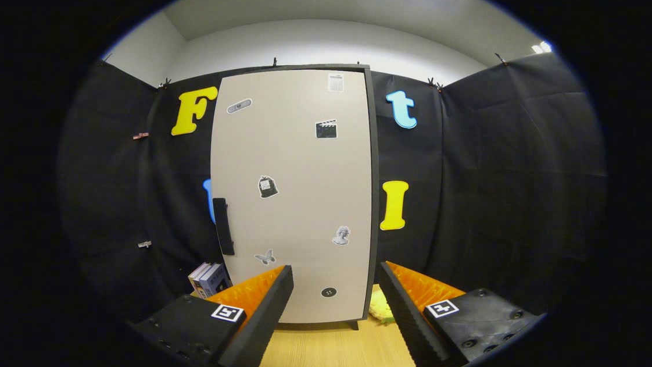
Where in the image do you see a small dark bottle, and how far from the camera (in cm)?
I don't see the small dark bottle anywhere in the frame.
Where along the depth axis is the shoe cabinet, counting from the camera? I need it in cm.
34 centimetres
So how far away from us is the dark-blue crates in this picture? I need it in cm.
The camera can't see the dark-blue crates from here.
farther from camera: point (472,95) or point (434,252)?
Point (434,252)
Find a dark handle and give the pixel.
(223,226)
